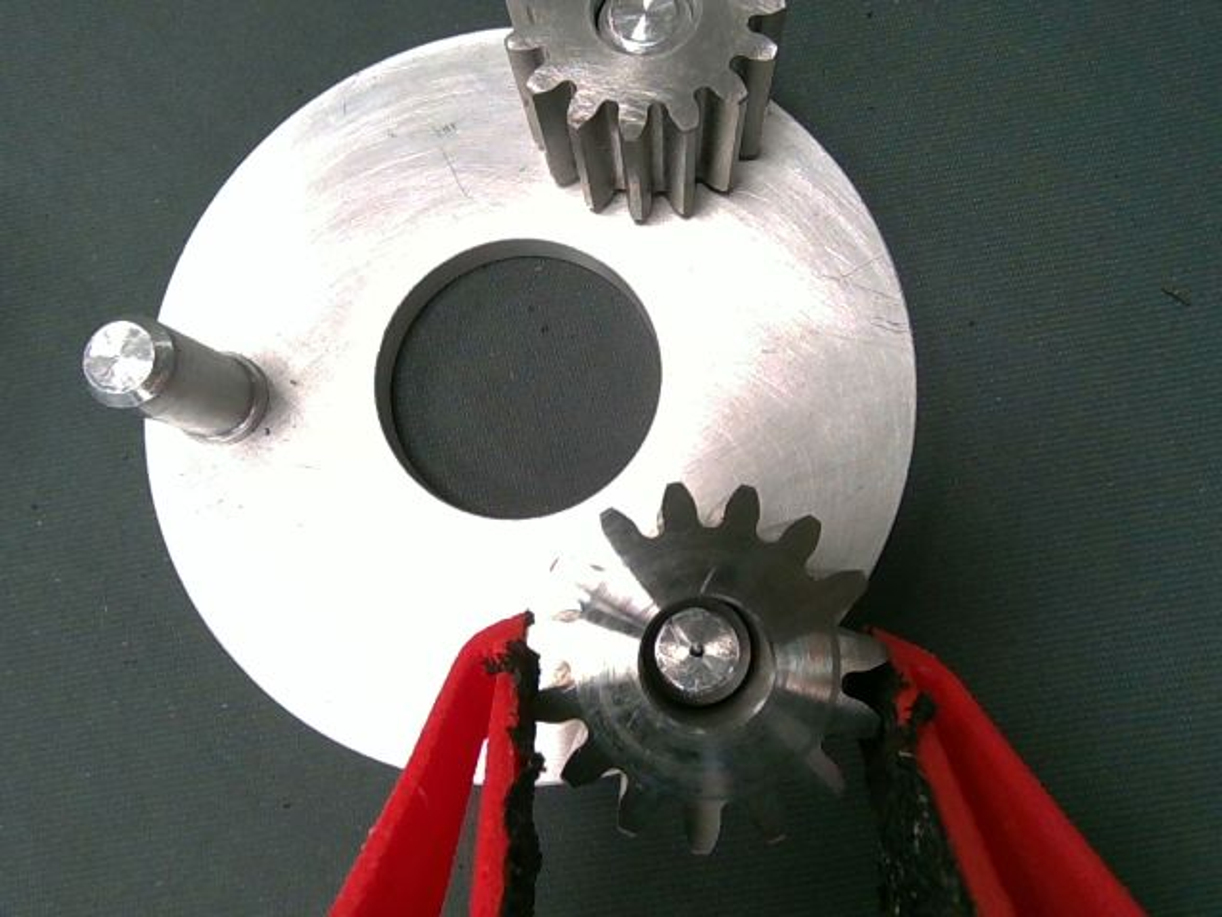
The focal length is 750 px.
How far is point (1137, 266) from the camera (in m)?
0.133
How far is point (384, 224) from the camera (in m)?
0.133
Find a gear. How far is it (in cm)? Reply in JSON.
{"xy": [642, 90], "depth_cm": 10.6}
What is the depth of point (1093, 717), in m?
0.122
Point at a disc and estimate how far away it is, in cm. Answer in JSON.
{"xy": [340, 581], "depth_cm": 12.4}
